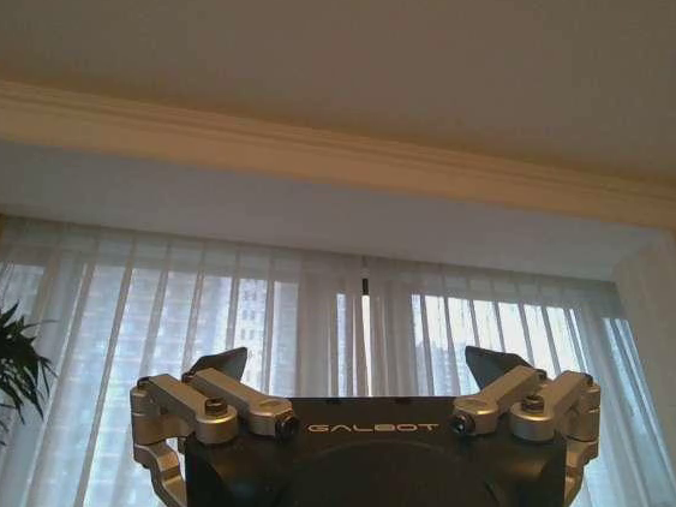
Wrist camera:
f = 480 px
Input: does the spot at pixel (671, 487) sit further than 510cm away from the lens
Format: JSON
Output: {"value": false}
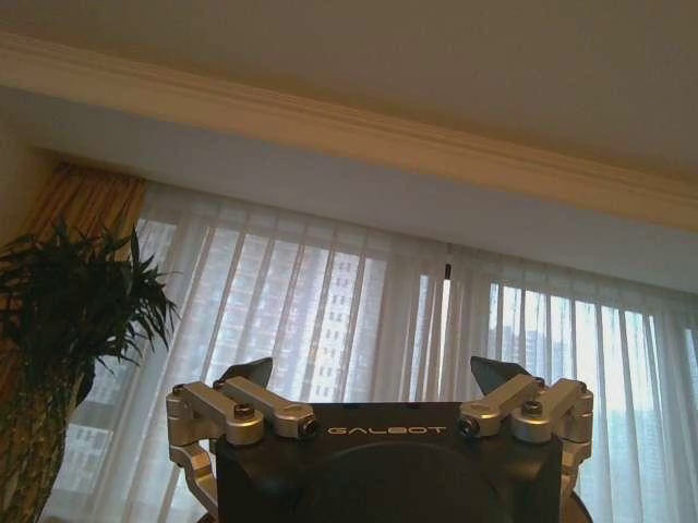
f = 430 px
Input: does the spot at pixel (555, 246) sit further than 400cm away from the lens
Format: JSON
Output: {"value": false}
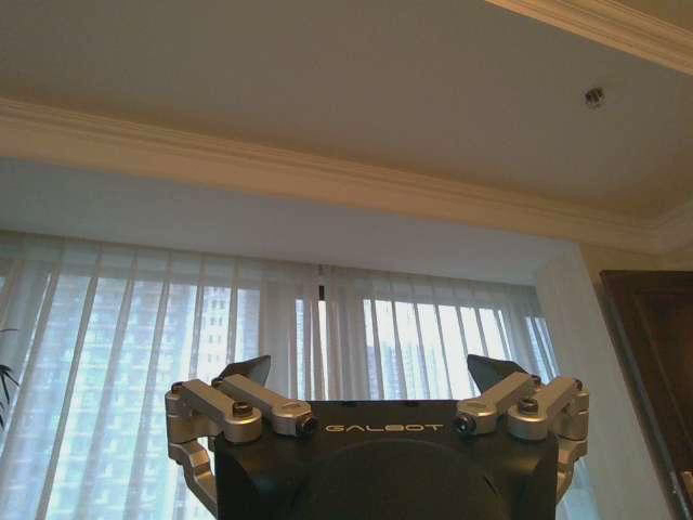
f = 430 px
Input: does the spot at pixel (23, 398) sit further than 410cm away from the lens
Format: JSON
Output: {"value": false}
